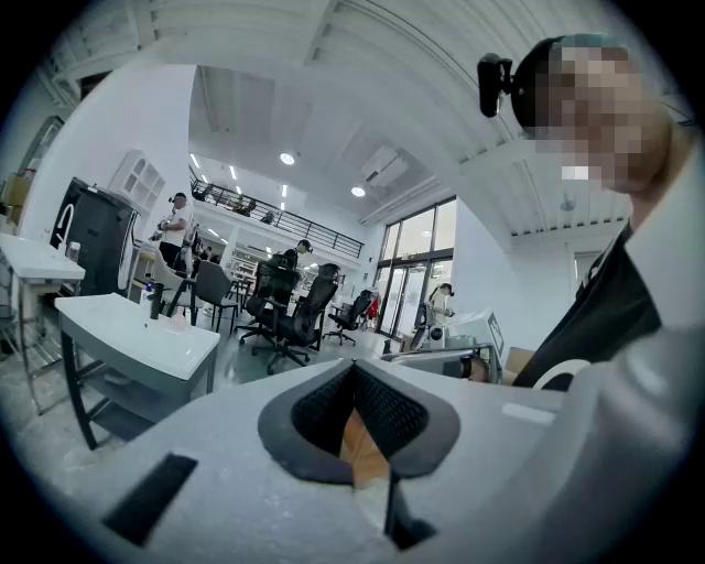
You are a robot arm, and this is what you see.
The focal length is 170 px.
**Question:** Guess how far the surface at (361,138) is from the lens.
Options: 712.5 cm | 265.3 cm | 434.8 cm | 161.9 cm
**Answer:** 434.8 cm

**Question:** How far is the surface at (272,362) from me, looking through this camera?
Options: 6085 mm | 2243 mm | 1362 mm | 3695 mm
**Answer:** 1362 mm

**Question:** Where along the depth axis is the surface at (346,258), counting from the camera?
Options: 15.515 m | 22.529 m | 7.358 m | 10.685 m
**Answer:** 7.358 m

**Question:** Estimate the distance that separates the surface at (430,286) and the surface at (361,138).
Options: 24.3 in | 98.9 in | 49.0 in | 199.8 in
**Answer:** 199.8 in

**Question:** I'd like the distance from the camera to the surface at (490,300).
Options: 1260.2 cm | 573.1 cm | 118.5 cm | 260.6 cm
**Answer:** 260.6 cm

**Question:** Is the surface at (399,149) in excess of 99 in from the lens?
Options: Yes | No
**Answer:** Yes

